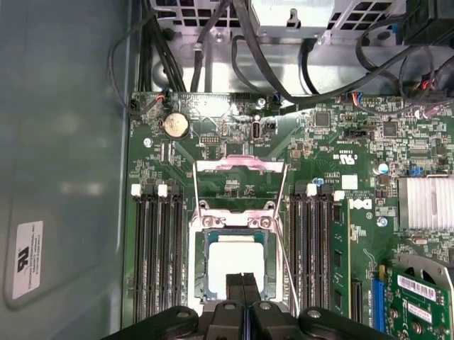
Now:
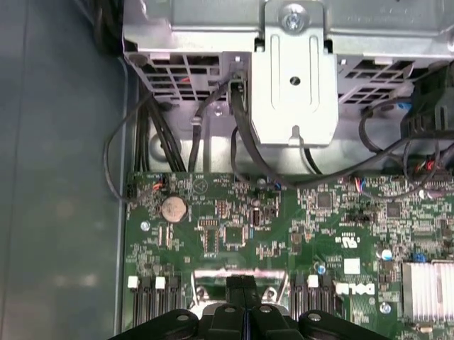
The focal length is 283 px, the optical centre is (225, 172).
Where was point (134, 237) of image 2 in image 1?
[137, 154]
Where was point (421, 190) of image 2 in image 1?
[417, 110]
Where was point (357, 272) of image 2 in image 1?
[355, 187]
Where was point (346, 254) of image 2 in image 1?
[344, 170]
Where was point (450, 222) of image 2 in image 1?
[445, 141]
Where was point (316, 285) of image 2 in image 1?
[315, 194]
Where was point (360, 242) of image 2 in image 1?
[357, 159]
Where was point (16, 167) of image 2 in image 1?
[28, 10]
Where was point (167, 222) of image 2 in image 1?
[170, 139]
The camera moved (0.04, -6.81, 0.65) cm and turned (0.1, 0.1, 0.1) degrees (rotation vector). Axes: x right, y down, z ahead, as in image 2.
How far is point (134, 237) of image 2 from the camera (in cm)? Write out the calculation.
Same point in image 1: (137, 154)
Lens distortion: small
Without the rotation = (137, 154) rotated by (-0.1, -0.1, -0.1) degrees = (136, 155)
Disparity in y = 155 - 237 = -82 px
Pixels from centre = 155 - 172 = -17 px
Depth = (focal length * move down - pixels from centre * move ahead) / disparity = (283 * (-6.81) - (-17) * 0.65) / (-82) = (-1927.23 - (-11.05)) / (-82) = -1916.18 / (-82) = 23.4 cm
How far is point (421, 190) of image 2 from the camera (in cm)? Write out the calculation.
Same point in image 1: (417, 110)
Lens distortion: small
Without the rotation = (417, 110) rotated by (-0.1, -0.1, -0.1) degrees = (416, 110)
Disparity in y = 110 - 190 = -80 px
Pixels from centre = 110 - 172 = -62 px
Depth = (focal length * move down - pixels from centre * move ahead) / disparity = (283 * (-6.81) - (-62) * 0.65) / (-80) = (-1927.23 - (-40.3)) / (-80) = -1886.93 / (-80) = 23.6 cm
